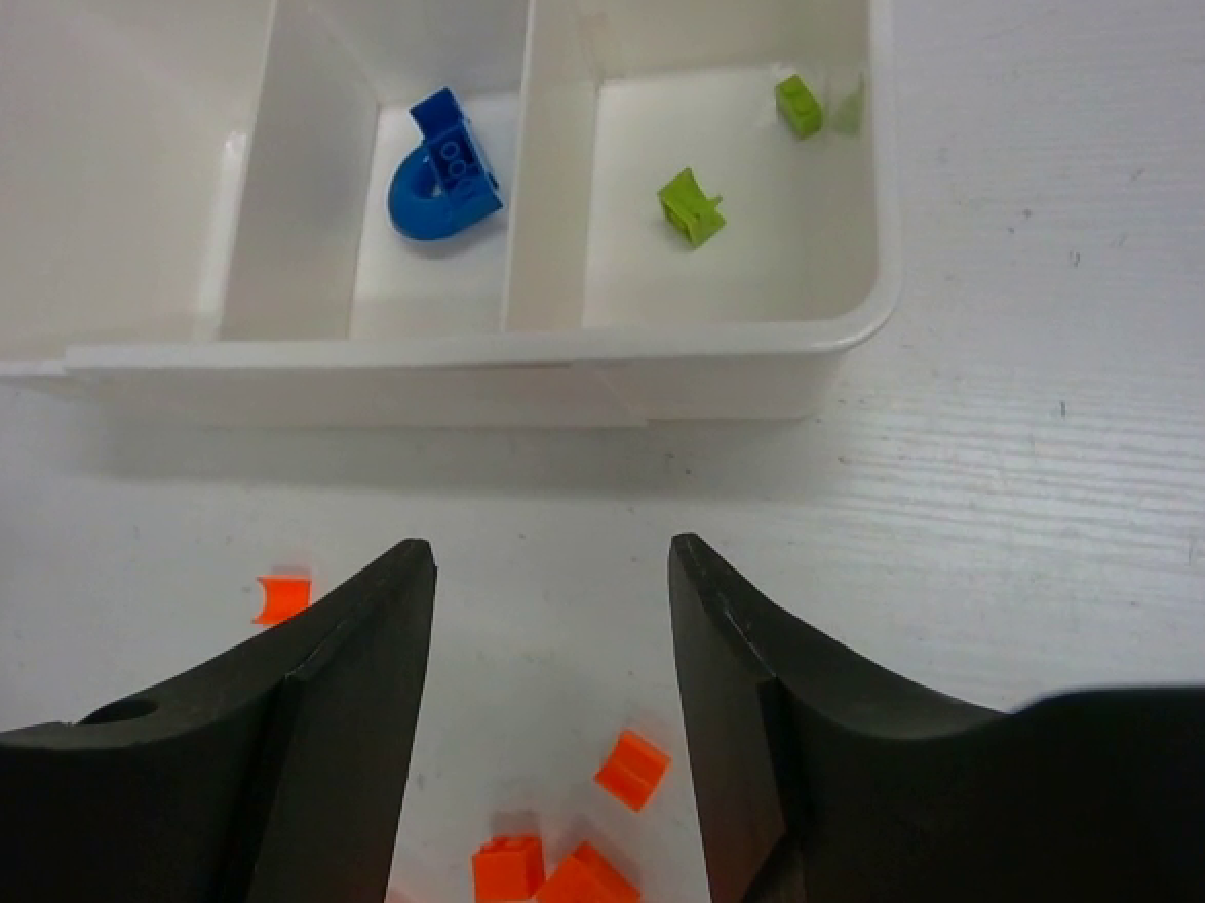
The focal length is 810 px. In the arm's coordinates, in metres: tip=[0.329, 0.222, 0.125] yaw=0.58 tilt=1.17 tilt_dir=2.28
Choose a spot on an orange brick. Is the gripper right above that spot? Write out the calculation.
Orange brick: pixel (508, 873)
Spot straight below the gripper: (665, 602)
Error right in the picture ≈ -0.045 m
Error up in the picture ≈ -0.074 m
Picture right, in the arm's axes = (cos(yaw), sin(yaw)) = (cos(0.58), sin(0.58)) = (0.836, 0.548)
Picture up, in the arm's axes = (-sin(yaw), cos(yaw)) = (-0.548, 0.836)
Move = error right * picture right + error up * picture up = -0.045 * (0.836, 0.548) + (-0.074) * (-0.548, 0.836) = (0.003, -0.087) m
Goal = tip + move = (0.329, 0.222) + (0.003, -0.087) = (0.332, 0.135) m
Distance to move = sqrt(0.003^2 + (-0.087)^2) = 0.087 m
Lined up (within 0.02 m)? 0.087 >= 0.02, so no
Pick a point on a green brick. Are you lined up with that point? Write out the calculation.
Green brick: pixel (690, 212)
Spot straight below the gripper: (665, 602)
Error right in the picture ≈ 0.017 m
Error up in the picture ≈ 0.116 m
Picture right, in the arm's axes = (cos(yaw), sin(yaw)) = (cos(0.58), sin(0.58)) = (0.836, 0.548)
Picture up, in the arm's axes = (-sin(yaw), cos(yaw)) = (-0.548, 0.836)
Move = error right * picture right + error up * picture up = 0.017 * (0.836, 0.548) + 0.116 * (-0.548, 0.836) = (-0.049, 0.106) m
Goal = tip + move = (0.329, 0.222) + (-0.049, 0.106) = (0.280, 0.328) m
Distance to move = sqrt((-0.049)^2 + 0.106^2) = 0.117 m
Lined up (within 0.02 m)? 0.117 >= 0.02, so no
